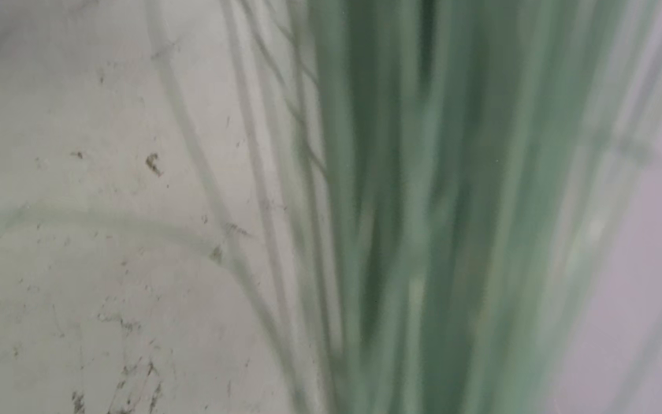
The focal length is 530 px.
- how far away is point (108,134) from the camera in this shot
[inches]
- About 10.4 in from the camera.
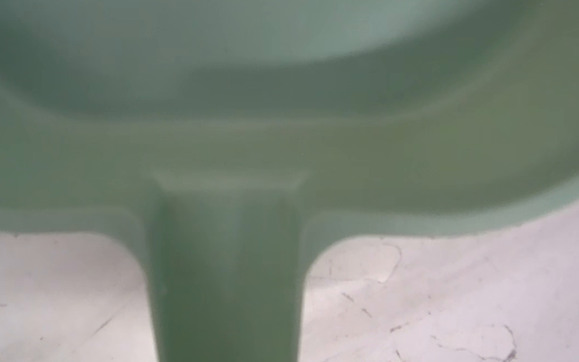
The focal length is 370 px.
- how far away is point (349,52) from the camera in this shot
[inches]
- About 3.1 in from the camera.
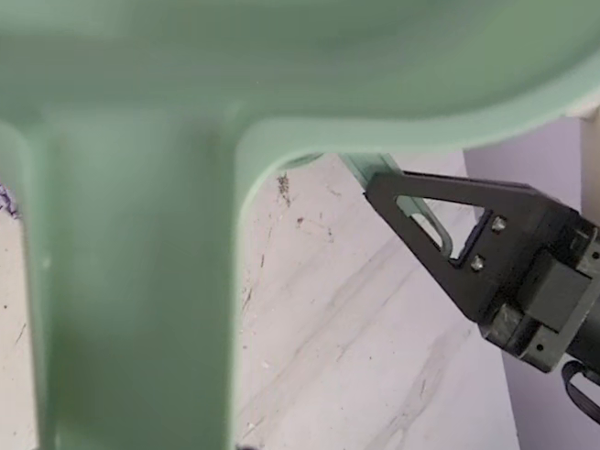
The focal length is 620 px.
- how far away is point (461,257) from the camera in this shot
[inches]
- About 14.0 in from the camera.
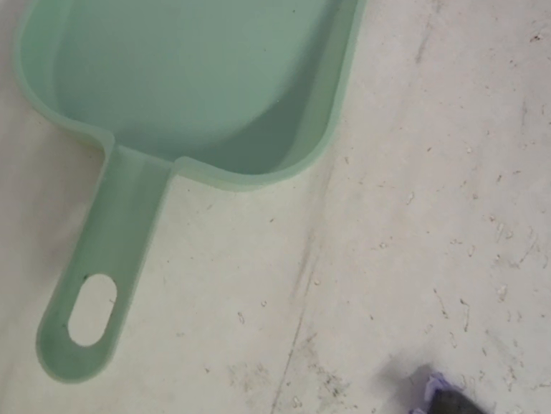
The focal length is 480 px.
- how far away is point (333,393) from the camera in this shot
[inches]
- About 8.5 in from the camera.
